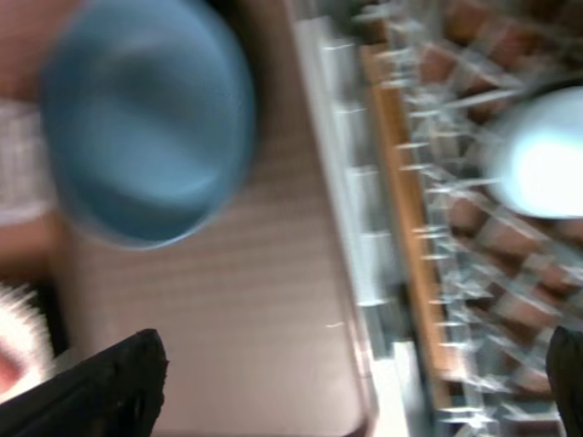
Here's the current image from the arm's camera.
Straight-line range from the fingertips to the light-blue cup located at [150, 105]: 34.3 cm.
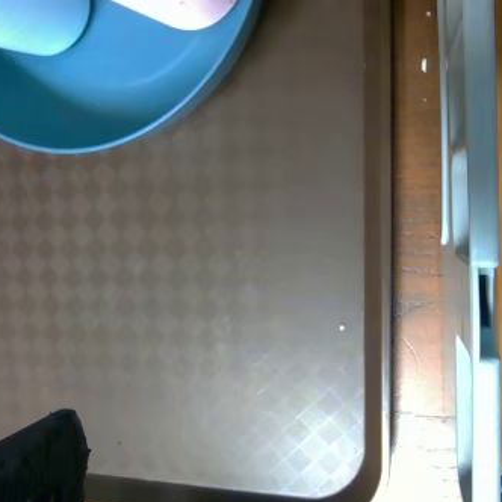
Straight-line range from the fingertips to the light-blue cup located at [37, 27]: 26.1 cm.
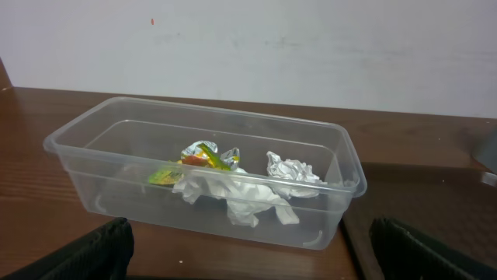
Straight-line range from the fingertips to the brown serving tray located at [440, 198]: 38.8 cm.
